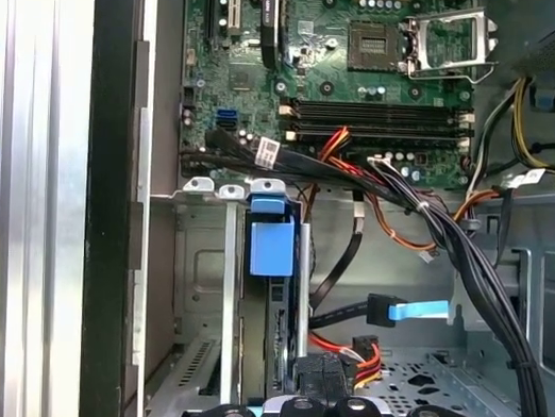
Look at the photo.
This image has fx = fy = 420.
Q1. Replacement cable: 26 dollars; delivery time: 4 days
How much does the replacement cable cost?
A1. 26 dollars

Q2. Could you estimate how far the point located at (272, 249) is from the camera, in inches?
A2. 8.3

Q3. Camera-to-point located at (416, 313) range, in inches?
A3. 7.5

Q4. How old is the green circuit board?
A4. The photo can't show how old the board is.

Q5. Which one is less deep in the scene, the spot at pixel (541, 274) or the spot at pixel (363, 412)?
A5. spot at pixel (363, 412)

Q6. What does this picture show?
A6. It shows the inside of an open computer case, with a green circuit board, bundles of cables and metal bays.

